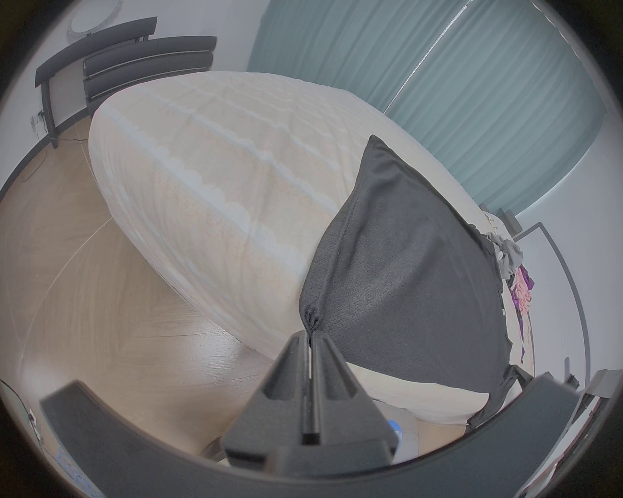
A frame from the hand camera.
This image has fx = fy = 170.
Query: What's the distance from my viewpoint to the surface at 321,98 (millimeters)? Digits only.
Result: 435
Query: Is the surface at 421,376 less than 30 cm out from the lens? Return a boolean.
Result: True
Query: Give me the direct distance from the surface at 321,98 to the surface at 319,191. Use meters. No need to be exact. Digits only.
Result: 0.50
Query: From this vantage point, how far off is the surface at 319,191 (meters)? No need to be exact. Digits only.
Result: 0.18
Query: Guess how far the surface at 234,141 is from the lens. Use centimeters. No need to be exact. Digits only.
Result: 16
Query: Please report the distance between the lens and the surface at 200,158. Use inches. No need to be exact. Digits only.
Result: 5
